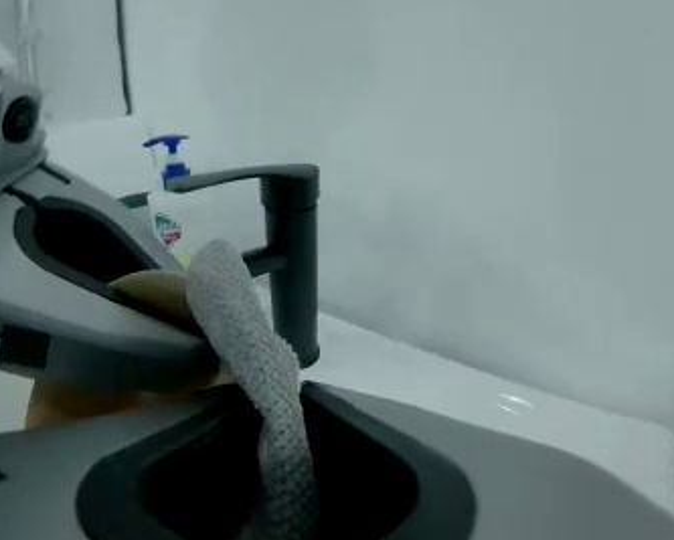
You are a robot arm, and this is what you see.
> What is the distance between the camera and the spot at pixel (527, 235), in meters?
It's 0.225 m away.
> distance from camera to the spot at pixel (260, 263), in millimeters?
Somewhere near 210 mm.
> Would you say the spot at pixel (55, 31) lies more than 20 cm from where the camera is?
yes
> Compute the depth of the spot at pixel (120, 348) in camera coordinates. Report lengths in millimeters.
Depth: 80 mm.
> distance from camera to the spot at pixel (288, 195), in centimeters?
19.9 cm.
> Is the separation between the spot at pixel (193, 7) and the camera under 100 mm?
no
